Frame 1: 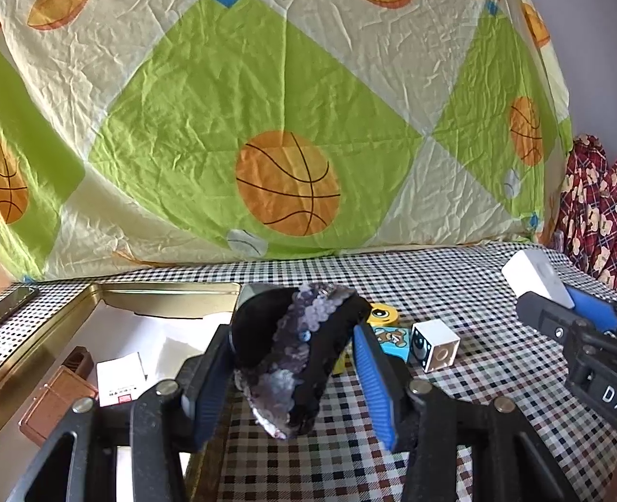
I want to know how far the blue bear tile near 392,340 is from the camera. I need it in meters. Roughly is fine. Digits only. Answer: 0.24
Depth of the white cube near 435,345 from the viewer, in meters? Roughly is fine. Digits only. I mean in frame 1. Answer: 0.23
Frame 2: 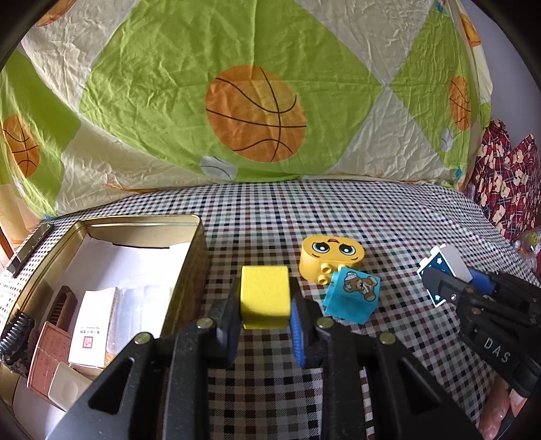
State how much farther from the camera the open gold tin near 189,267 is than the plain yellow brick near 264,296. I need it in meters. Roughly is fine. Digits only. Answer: 0.05
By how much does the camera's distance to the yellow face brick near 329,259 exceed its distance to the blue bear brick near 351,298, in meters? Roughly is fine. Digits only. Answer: 0.04
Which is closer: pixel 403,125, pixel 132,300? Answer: pixel 132,300
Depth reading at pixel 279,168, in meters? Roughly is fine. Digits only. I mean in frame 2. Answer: 0.34
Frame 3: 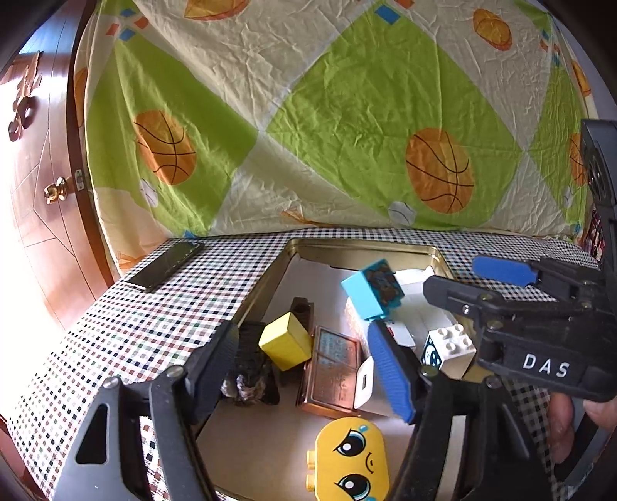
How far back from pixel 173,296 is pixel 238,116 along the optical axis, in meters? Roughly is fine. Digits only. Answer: 0.05
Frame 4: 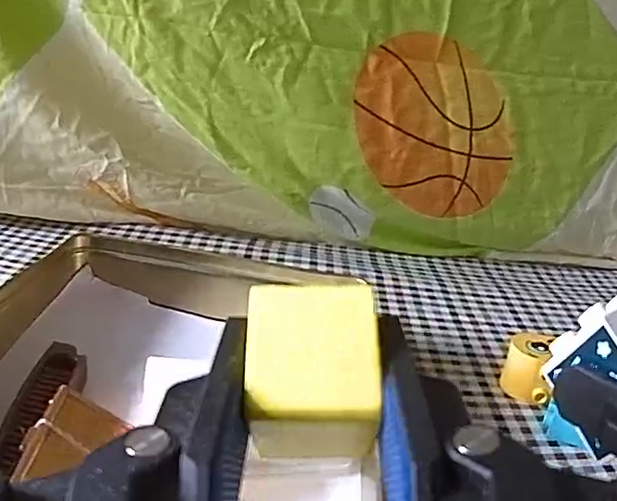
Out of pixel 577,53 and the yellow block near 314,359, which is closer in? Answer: yellow block near 314,359
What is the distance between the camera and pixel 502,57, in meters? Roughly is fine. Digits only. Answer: 0.45
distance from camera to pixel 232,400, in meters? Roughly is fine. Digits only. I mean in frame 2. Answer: 0.10
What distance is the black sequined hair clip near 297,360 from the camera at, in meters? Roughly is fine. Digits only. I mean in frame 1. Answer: 0.11
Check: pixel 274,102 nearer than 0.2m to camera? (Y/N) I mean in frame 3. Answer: N
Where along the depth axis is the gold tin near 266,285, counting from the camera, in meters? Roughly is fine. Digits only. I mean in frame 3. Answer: 0.25
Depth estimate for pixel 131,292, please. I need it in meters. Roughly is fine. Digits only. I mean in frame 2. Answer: 0.15
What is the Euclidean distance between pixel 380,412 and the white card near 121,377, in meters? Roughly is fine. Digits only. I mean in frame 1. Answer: 0.20
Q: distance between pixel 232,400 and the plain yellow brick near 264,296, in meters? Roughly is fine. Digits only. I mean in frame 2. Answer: 0.09
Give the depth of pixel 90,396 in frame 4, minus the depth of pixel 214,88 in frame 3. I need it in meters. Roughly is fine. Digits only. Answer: -0.04
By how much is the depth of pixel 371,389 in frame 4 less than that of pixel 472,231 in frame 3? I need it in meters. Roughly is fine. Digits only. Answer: 0.32
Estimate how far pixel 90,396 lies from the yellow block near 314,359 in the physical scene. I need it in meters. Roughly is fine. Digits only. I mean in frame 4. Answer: 0.21
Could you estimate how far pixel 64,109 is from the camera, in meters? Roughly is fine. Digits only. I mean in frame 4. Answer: 0.45
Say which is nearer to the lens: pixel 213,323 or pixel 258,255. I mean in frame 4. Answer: pixel 213,323
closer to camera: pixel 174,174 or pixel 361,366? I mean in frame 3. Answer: pixel 361,366
